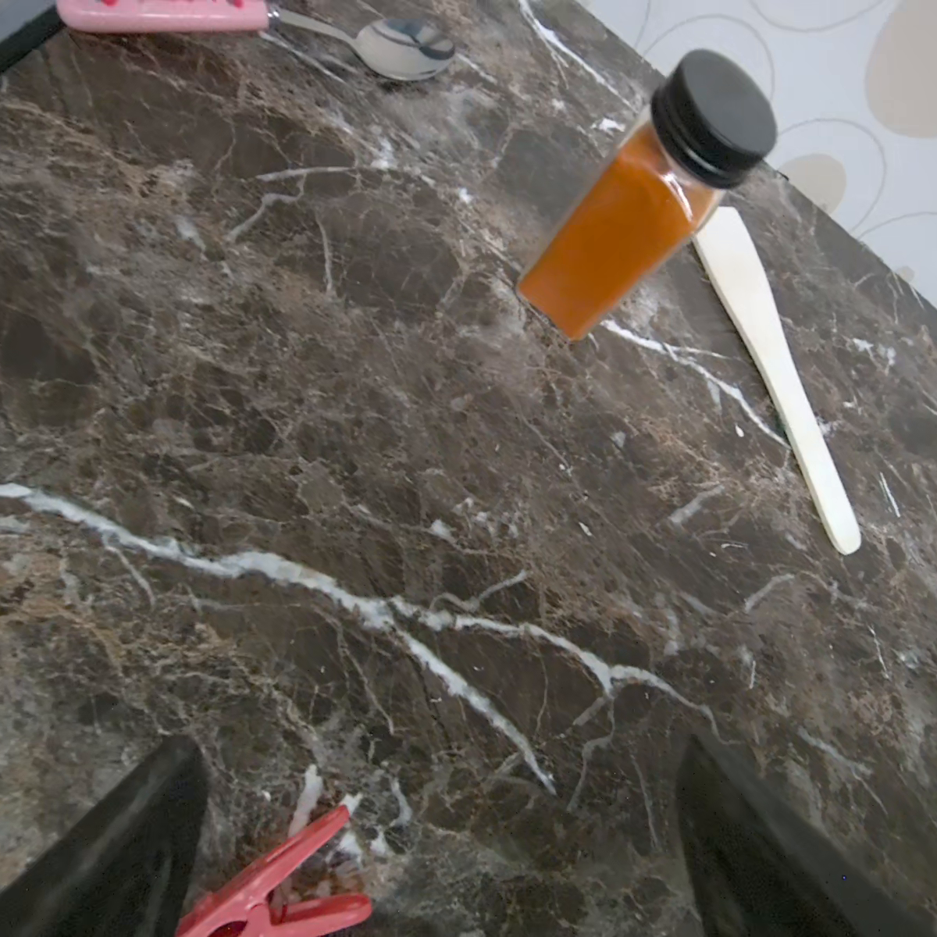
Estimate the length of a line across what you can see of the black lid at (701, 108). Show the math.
True size ≈ 4.0 cm
Endpoints: (667, 79), (761, 159)
Size in pixels = sqrt((761 - 667)^2 + (159 - 79)^2) = 123 px
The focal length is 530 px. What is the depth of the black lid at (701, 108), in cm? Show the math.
Depth = focal length * true size / size in pixels = 530 * 4.0 / 123 = 17.2 cm
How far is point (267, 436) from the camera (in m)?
0.198
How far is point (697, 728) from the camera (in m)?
0.227
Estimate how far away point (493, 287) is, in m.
0.257
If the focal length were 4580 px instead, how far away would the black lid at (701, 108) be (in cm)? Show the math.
Depth = focal length * true size / size in pixels = 4580 * 4.0 / 123 = 148.9 cm
